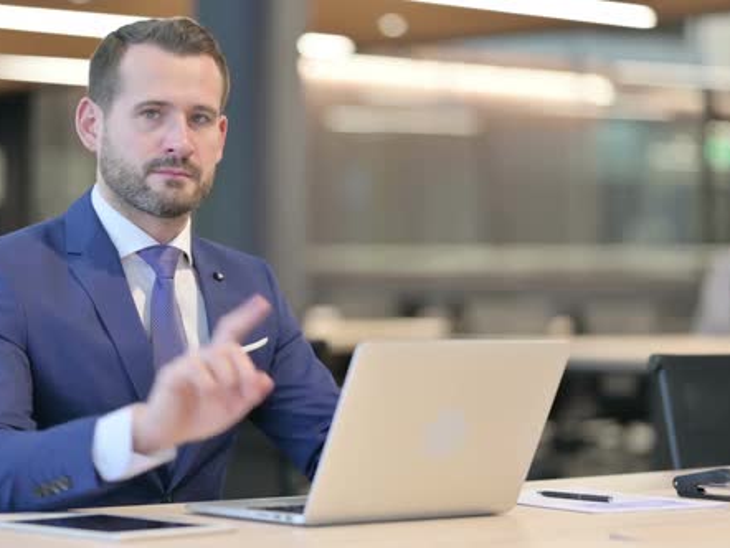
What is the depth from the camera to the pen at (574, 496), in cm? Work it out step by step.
Opposite edges: (538, 492), (611, 499)
True size across the view ≈ 10.4 cm
Size in pixels = √((611 − 538)² + (499 − 492)²) = 73 px
Focal length ≈ 2720 px
Depth = focal length × true size / size in pixels = 2720 × 10.4 / 73 = 387.5 cm
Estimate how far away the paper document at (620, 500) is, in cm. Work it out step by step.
Opposite edges: (517, 498), (723, 504)
True size across the view ≈ 28.4 cm
Size in pixels = √((723 − 517)² + (504 − 498)²) = 206 px
Depth = focal length × true size / size in pixels = 2720 × 28.4 / 206 = 375.0 cm
